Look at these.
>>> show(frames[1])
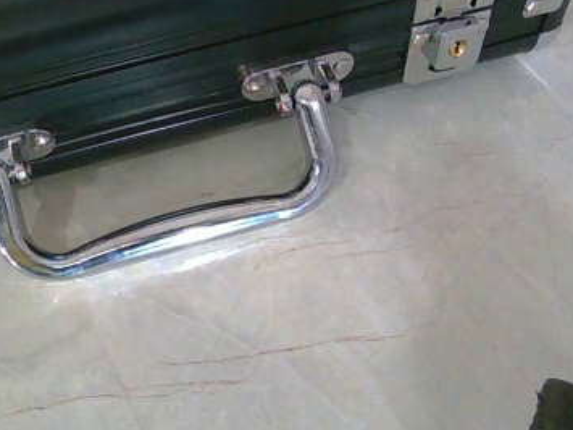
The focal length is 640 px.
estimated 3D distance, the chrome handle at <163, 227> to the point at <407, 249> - 7.2 cm
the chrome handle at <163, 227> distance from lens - 18.6 cm
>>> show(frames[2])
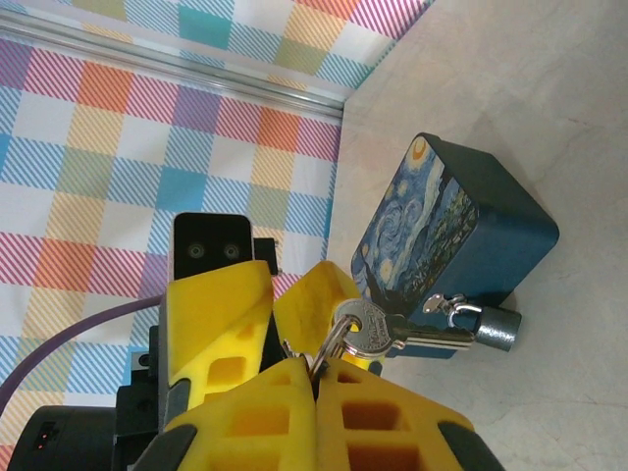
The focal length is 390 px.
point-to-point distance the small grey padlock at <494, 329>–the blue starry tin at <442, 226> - 8.9 cm
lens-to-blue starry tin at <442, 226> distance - 28.7 cm
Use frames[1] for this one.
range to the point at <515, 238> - 19.5 cm
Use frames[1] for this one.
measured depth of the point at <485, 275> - 18.8 cm
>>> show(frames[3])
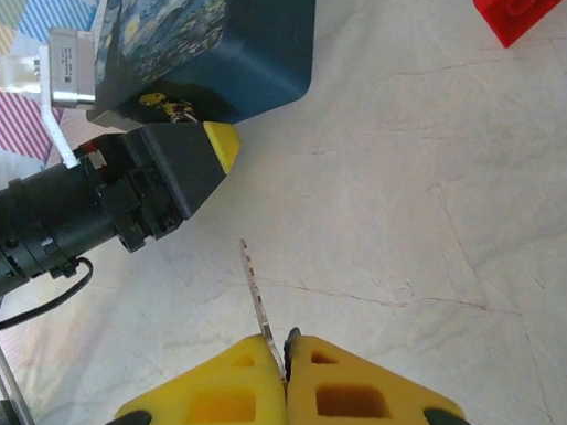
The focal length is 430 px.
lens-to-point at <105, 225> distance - 24.6 cm
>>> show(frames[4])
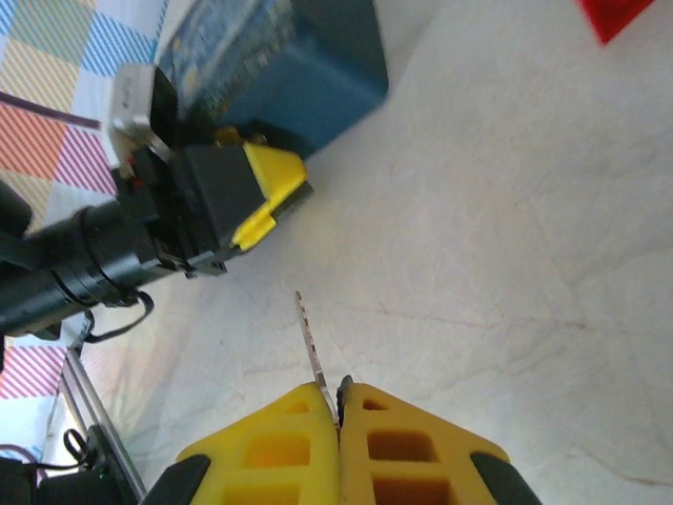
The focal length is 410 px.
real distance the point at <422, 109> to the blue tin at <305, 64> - 7.0 cm
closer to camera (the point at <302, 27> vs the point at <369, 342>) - The point at <302, 27>
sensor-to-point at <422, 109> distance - 23.4 cm
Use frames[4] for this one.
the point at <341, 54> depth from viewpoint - 21.8 cm
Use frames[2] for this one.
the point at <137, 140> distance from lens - 75.4 cm
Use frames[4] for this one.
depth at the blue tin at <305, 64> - 21.1 cm
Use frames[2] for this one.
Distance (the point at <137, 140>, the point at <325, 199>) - 40.1 cm
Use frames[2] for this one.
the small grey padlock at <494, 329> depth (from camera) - 29.1 cm
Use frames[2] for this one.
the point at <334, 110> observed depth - 86.0 cm
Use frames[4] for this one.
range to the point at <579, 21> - 17.9 cm
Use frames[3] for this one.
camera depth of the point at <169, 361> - 31.7 cm
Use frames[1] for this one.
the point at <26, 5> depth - 16.2 cm
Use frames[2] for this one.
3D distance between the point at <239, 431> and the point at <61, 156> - 80.3 cm
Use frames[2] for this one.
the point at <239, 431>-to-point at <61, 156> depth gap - 63.9 cm
